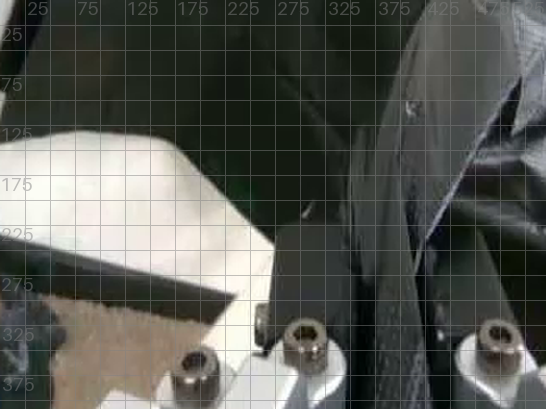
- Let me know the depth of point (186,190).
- 52.7 cm
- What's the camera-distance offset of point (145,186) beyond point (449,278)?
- 40.6 cm
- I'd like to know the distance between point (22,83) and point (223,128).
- 15.0 cm
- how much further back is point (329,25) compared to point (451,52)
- 30.3 cm
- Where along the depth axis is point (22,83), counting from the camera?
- 40.9 cm
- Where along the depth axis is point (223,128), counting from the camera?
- 46.5 cm
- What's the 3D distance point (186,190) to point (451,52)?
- 43.0 cm
